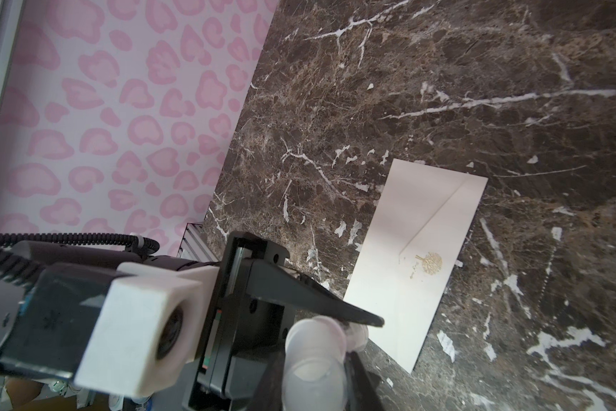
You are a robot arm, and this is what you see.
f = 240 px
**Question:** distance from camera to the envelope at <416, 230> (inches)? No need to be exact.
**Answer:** 12 in

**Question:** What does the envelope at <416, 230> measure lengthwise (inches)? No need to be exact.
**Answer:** 9 in

